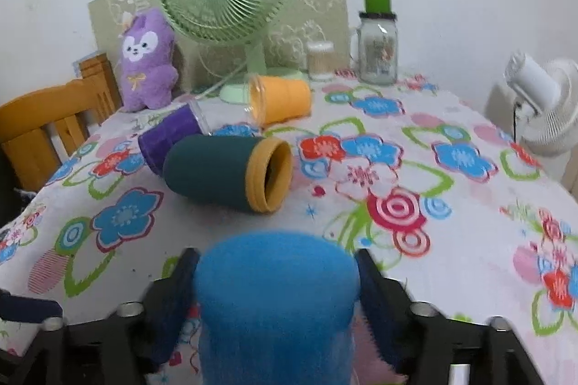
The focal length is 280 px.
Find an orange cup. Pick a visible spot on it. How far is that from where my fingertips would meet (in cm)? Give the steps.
Where the fingertips would meet: pixel (278, 259), depth ≈ 12.9 cm
Orange cup: pixel (280, 97), depth ≈ 35.6 cm
Forward = object depth − fingertip depth = 35.6 − 12.9 = 22.7 cm
Right of the fingertips ≈ 0.5 cm
Down from the fingertips ≈ -14.6 cm
Straight-line distance = √(forward² + right² + down²) = √(22.7² + 0.5² + (-14.6)²) = 27.0 cm
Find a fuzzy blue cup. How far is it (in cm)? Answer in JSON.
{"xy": [275, 330], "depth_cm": 7.8}
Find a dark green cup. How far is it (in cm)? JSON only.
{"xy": [227, 173], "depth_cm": 21.8}
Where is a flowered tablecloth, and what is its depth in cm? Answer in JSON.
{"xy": [461, 257], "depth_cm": 17.2}
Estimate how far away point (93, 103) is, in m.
0.576
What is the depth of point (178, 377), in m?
0.130
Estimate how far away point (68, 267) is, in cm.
20.6
